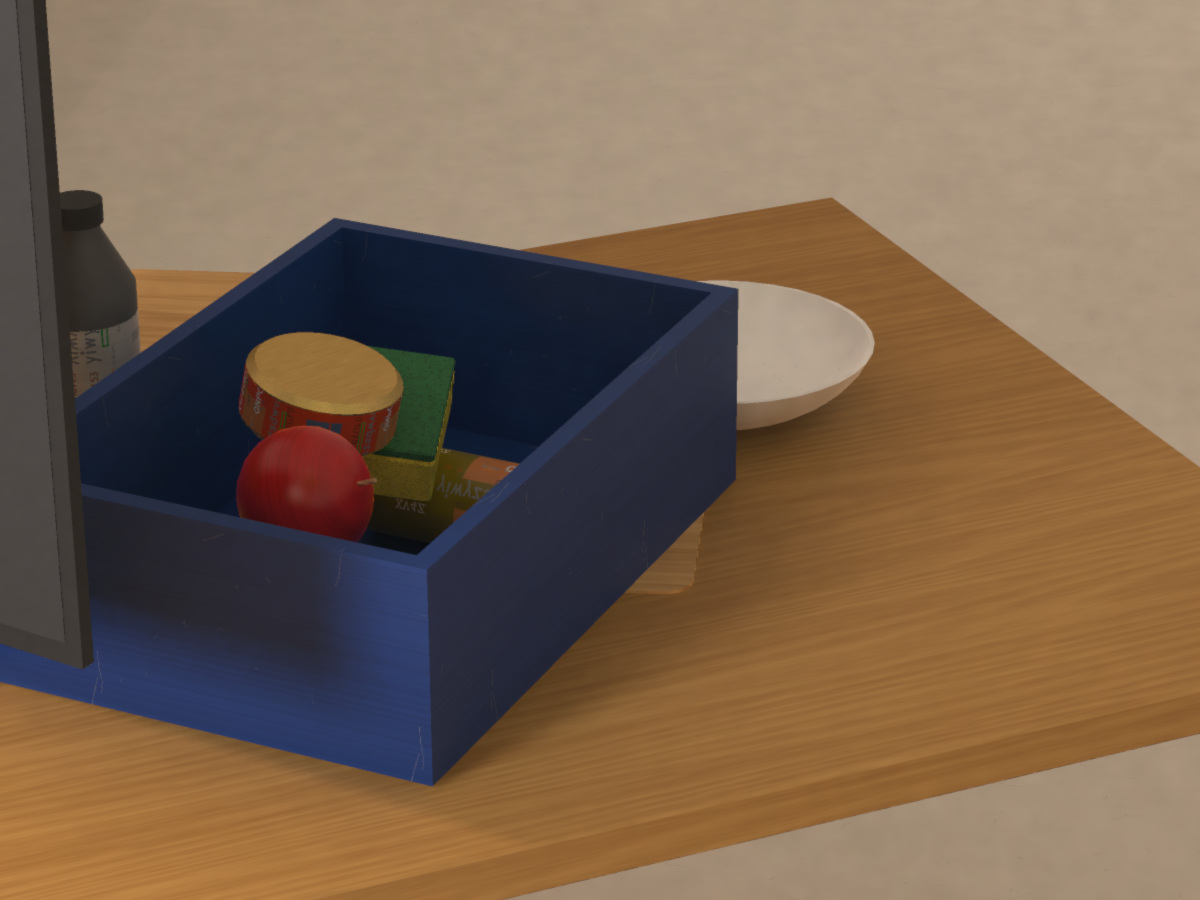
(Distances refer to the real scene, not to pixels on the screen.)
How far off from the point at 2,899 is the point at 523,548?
32.0cm

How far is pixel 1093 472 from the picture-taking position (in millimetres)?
2089

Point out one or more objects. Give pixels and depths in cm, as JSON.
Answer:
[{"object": "can", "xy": [321, 389], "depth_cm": 189.7}]

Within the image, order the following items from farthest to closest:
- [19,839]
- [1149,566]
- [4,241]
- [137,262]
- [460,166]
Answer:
[460,166]
[137,262]
[1149,566]
[19,839]
[4,241]

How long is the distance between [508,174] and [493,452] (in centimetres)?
253.9

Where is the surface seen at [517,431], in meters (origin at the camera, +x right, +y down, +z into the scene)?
(-0.049, -0.011, 2.116)

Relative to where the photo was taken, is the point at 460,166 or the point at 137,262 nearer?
the point at 137,262

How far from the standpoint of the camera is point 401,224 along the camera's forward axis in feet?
14.647

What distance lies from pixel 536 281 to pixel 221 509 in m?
0.223

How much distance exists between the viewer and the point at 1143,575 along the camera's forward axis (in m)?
1.972

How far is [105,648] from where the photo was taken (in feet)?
5.984

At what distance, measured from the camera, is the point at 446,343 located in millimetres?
2113

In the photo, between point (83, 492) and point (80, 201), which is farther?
point (80, 201)

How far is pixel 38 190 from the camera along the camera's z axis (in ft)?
5.004

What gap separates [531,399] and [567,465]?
0.848ft

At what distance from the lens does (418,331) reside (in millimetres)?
2119

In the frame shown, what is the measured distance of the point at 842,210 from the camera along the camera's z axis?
246.4 centimetres

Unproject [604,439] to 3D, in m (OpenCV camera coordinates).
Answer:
(0.002, -0.006, 1.887)
